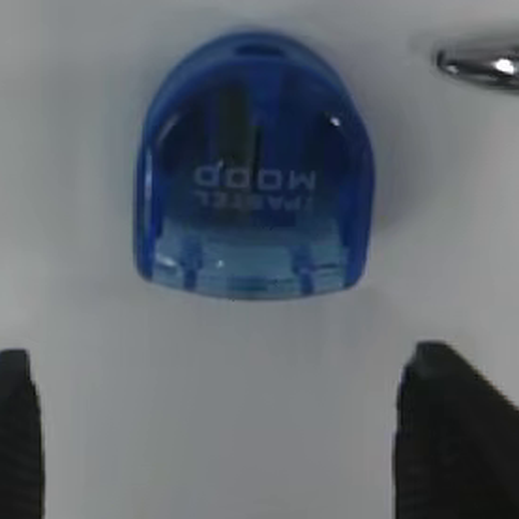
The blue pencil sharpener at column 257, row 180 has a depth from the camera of 5 in.
